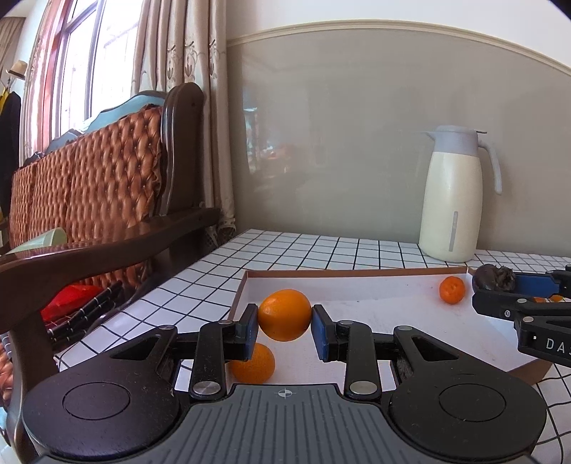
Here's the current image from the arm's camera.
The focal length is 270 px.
Compute the depth of the point at [354, 218] in camera coordinates. I need it in m. Answer in a sentence.
Answer: From the lens, the point at [354, 218] is about 0.641 meters away.
Less than 0.81 meters between the lens and the tray @ [357, 273]? Yes or no?
Answer: Yes.
distance camera the point at [433, 374]
I need it in m. Answer in a sentence.
Answer: From the viewpoint of this photo, the point at [433, 374] is 0.060 meters away.
how far away is the point at [358, 177] from the camera in this shot
I need it in m. Answer in a sentence.
Answer: The point at [358, 177] is at a depth of 0.611 meters.
Work out how far the point at [251, 69] is from the camera's viewpoint. I need it in m. Answer in a sentence.
Answer: Relative to the camera, the point at [251, 69] sits at a depth of 0.603 meters.
Of the two, the point at [505, 176] and the point at [283, 275], which is closest to the camera? Answer in a sentence.
Answer: Of the point at [505, 176] and the point at [283, 275], the lower depth value goes to the point at [283, 275].
the depth at the point at [421, 326], in m? Answer in a sentence.
Answer: The estimated depth of the point at [421, 326] from the camera is 0.282 meters.
Work out how far the point at [358, 177] is from the tray @ [357, 273]. I need it in m. Answer in a sentence.
Answer: The straight-line distance between the point at [358, 177] and the tray @ [357, 273] is 0.348 meters.
